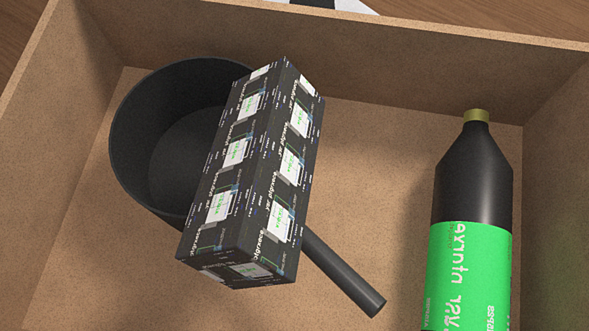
- Which one is more distant from the lens: the bottle @ (470, 235) or the box @ (256, 182)?
- The bottle
- What's the 3D distance the bottle @ (470, 235) to the box @ (256, 182)?
- About 25.3 cm
- How far back is point (455, 159) relative to point (493, 321), as seen by the camera?
- About 7.4 cm
- Distance of point (98, 325) from the lens?
- About 53.1 cm
- what's the real distance point (455, 159) to point (465, 159)
- About 1.1 cm
- Is point (513, 326) farther from the camera than point (235, 135)?
- Yes
